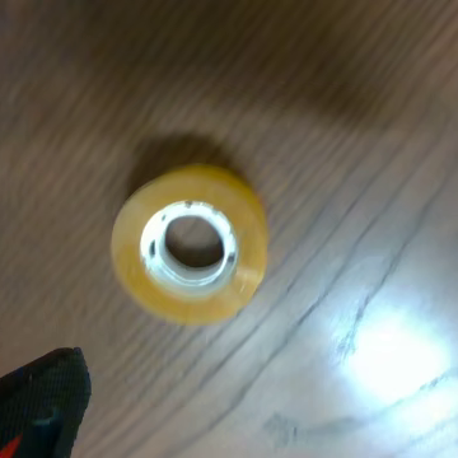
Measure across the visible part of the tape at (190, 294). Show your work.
True size ~ 5.4 cm
Edge pixels: (112, 244), (266, 244)
Size in pixels = 266 - 112 = 154 px
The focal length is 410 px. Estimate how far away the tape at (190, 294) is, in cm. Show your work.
Depth = focal length * true size / size in pixels = 410 * 5.4 / 154 = 14.4 cm
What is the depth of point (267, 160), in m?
0.154
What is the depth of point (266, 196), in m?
0.158
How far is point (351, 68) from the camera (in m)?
0.145
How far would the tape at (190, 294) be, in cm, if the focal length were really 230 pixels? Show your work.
Depth = focal length * true size / size in pixels = 230 * 5.4 / 154 = 8.1 cm
